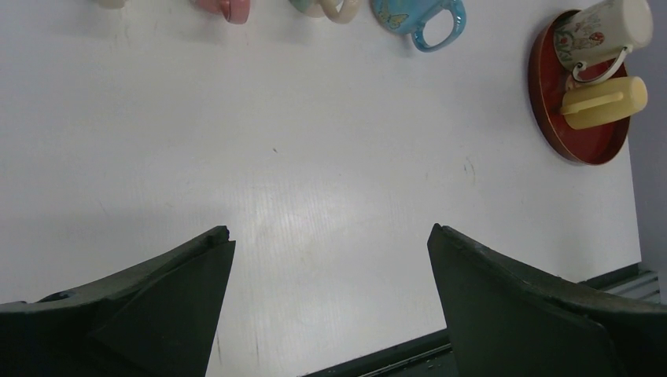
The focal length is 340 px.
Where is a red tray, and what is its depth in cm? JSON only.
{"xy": [589, 145], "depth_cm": 68.3}
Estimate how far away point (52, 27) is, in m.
0.324
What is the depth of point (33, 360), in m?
0.054
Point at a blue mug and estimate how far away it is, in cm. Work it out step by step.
Pixel: (403, 16)
Edges: (383, 25), (464, 25)
Span in the image = 464 − 383 = 81 px
Physical span ≈ 11.2 cm
Depth = focal length × physical span ÷ span in the image = 340 × 11.2 ÷ 81 = 47.0 cm
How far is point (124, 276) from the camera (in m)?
0.089
